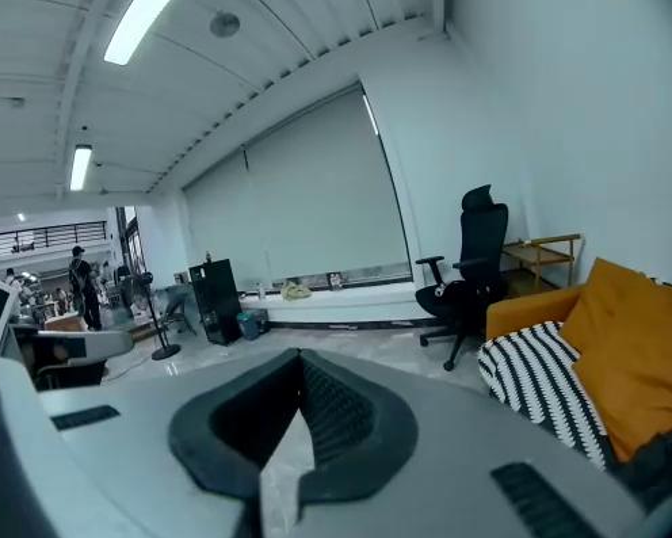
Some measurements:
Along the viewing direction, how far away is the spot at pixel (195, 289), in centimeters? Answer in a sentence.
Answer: The spot at pixel (195, 289) lies at roughly 217.8 centimeters from the camera.
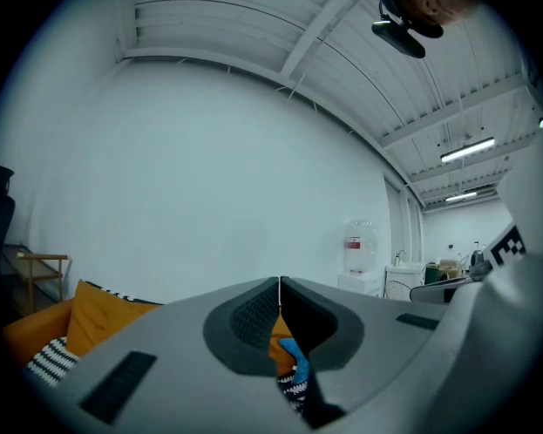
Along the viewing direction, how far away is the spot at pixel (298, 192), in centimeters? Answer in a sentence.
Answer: The spot at pixel (298, 192) lies at roughly 100.8 centimeters from the camera.
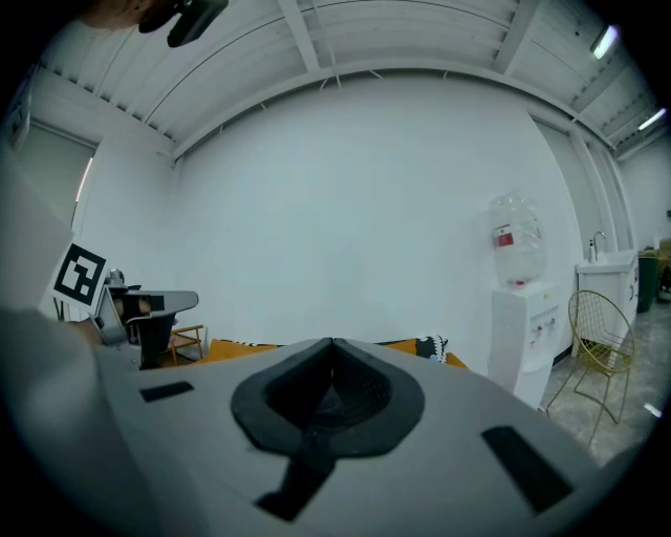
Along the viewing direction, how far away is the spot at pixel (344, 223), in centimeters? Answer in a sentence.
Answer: The spot at pixel (344, 223) lies at roughly 87.8 centimeters from the camera.
